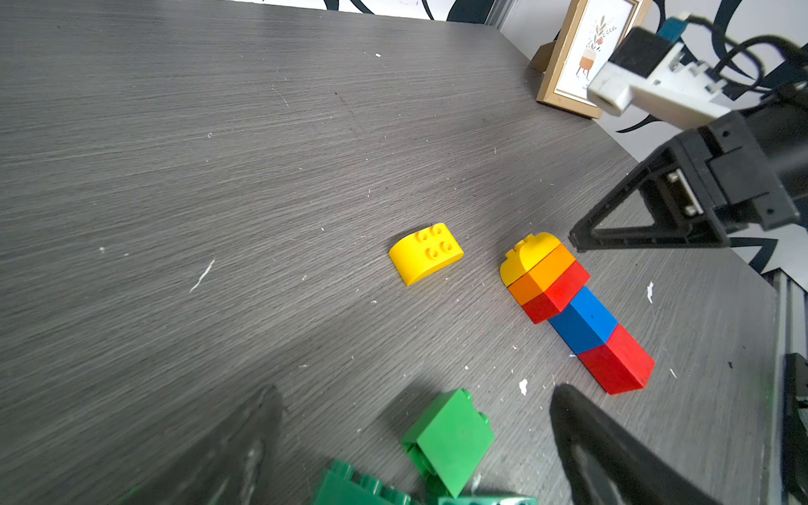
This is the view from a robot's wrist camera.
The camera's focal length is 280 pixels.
What planar move lines the claw up with the square green brick at (x=447, y=442), no forward motion?
right by 1.9 centimeters, then down by 7.1 centimeters

If the gripper moves 10 centimeters in the direction it points, is it still short of the orange brick at (x=531, y=285), or not?
yes

How far ahead along the tool axis is the yellow dome-shaped lego brick at (x=534, y=248) from the TCP?
16.3 centimeters

How much more must the gripper move forward for its fingers to be level with the square green brick at (x=447, y=442)?
2.8 centimeters

